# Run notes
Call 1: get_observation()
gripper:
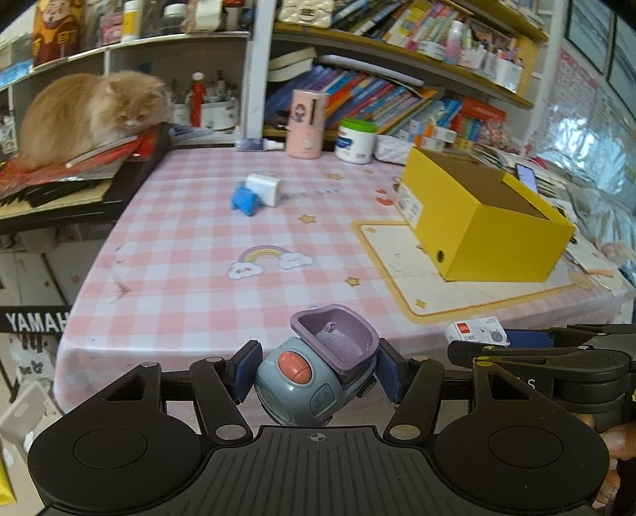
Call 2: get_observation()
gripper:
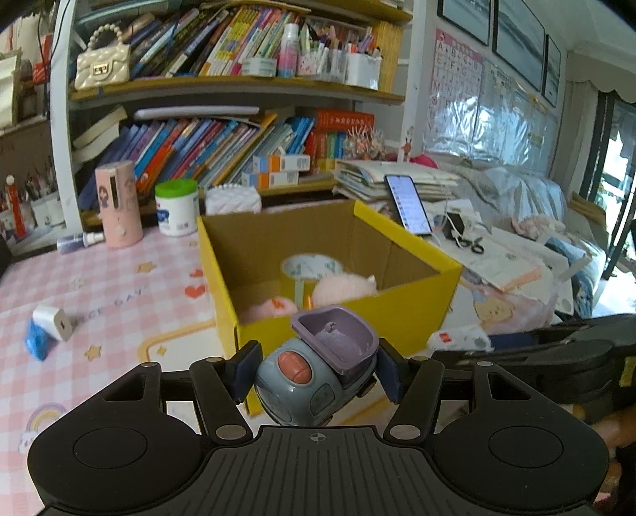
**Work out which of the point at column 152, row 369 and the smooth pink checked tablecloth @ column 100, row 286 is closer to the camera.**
point at column 152, row 369

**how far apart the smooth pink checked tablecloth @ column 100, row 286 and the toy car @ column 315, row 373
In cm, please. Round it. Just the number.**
45

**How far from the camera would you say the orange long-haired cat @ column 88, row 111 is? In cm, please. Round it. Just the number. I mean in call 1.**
40

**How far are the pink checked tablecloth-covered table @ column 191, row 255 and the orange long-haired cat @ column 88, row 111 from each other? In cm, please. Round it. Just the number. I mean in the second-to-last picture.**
45

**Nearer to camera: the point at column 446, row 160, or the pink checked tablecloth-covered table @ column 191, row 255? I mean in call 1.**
pink checked tablecloth-covered table @ column 191, row 255

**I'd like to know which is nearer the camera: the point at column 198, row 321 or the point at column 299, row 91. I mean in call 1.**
point at column 198, row 321

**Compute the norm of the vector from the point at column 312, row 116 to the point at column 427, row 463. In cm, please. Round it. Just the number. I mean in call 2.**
90

